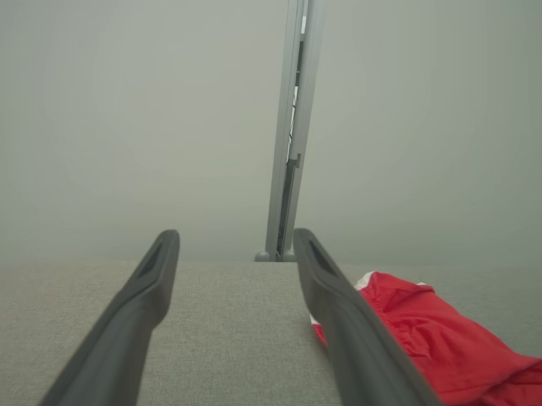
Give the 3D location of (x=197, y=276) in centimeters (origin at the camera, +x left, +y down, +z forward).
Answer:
(10.5, 10.6, 40.6)

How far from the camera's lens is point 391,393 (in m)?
0.055

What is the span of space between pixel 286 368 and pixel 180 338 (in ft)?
0.351

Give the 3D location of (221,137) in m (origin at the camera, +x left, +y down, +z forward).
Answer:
(0.113, -0.148, 0.638)

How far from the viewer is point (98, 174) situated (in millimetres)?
624

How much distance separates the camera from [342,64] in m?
0.627

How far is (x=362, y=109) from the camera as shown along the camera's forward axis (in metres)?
0.666

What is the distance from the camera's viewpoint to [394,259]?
809 millimetres

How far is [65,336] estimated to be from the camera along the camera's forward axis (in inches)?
10.53

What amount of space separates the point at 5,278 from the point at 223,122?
0.474m

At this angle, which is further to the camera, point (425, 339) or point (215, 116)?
point (215, 116)

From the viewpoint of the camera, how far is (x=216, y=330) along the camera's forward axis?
0.983 ft

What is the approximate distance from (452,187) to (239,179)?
52.8 cm

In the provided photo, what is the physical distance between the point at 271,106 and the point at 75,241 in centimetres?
58.1

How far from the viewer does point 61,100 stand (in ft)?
1.823

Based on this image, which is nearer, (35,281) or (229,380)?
(229,380)

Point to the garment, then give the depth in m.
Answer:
(444, 341), 0.263 m

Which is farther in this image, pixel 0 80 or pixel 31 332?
pixel 0 80
